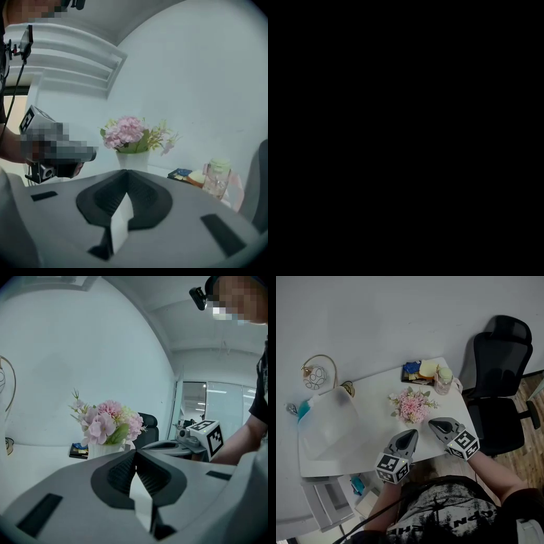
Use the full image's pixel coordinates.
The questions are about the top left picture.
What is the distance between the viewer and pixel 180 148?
0.474m

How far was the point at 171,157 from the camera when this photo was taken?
1.690 ft

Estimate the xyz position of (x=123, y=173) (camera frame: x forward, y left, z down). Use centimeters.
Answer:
(9.5, 1.3, 5.2)

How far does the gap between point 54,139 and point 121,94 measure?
2.930 ft

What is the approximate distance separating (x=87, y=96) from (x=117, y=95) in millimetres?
425

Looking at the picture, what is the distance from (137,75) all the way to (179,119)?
1.845 feet

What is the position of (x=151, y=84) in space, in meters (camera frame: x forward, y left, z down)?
(0.578, -0.149, -0.400)

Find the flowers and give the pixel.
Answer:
(132,134)

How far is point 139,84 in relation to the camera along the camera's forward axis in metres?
0.655

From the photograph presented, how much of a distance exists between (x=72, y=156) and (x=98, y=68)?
1.343 metres

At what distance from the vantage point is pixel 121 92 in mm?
851

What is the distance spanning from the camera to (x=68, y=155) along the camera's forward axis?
97 mm

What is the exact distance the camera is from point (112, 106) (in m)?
0.985

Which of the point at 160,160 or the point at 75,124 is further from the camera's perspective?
the point at 75,124

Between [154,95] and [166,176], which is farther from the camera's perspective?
[154,95]

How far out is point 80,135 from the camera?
2.680 feet

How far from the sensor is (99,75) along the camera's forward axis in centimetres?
100.2

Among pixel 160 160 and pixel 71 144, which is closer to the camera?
pixel 71 144
